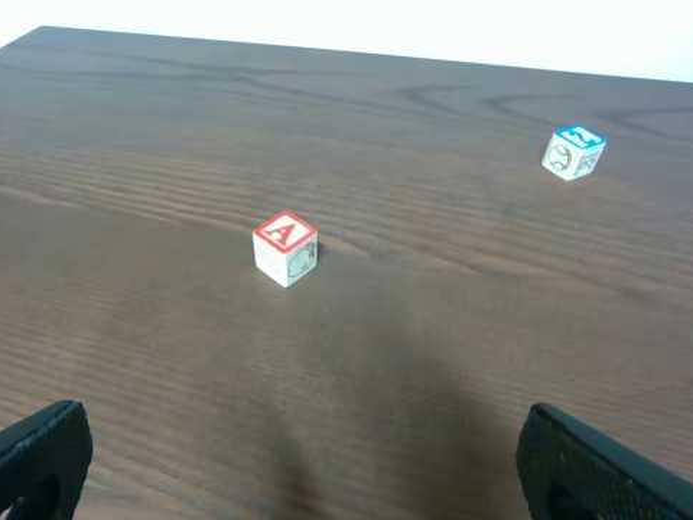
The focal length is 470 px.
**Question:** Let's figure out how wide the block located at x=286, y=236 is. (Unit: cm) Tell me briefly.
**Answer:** From the image, the width of the block located at x=286, y=236 is estimated at 4.2 cm.

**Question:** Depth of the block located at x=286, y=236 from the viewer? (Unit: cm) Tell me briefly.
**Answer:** The distance from the camera to the block located at x=286, y=236 is 28.8 cm.

